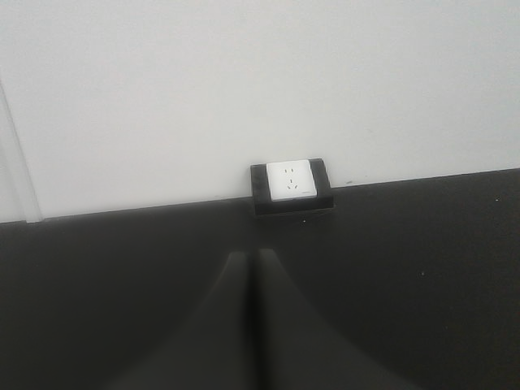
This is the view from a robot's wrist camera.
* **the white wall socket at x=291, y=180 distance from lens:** 75.7 centimetres
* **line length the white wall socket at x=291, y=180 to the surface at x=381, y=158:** 19.9 centimetres
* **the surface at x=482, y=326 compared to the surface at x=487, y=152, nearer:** The surface at x=482, y=326
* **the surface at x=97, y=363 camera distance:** 44.4 centimetres
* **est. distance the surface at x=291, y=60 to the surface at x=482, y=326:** 50.5 centimetres
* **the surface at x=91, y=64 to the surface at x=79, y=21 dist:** 7.1 centimetres
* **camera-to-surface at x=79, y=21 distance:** 68.0 centimetres
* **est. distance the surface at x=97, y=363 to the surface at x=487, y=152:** 79.9 centimetres
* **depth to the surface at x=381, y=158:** 81.5 centimetres
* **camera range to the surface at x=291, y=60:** 72.8 centimetres
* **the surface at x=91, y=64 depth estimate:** 70.8 centimetres
